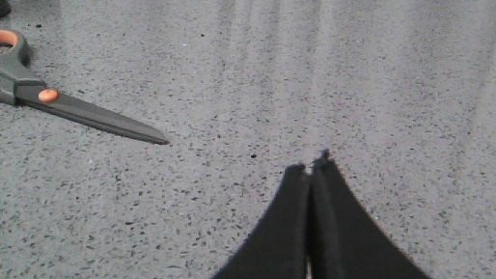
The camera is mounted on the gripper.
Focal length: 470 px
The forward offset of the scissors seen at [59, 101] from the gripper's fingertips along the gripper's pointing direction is 0.157 metres.
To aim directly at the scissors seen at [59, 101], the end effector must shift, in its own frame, down.
